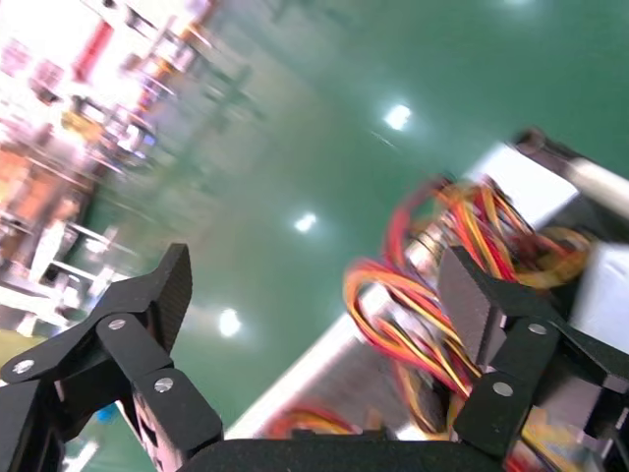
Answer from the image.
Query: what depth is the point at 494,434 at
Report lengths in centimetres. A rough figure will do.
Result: around 8 centimetres
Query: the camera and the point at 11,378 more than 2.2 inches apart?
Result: yes
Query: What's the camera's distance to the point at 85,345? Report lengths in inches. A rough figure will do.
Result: around 4 inches
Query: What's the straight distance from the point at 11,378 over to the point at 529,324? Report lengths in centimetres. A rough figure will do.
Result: around 12 centimetres
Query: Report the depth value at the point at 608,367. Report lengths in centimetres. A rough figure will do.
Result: around 10 centimetres
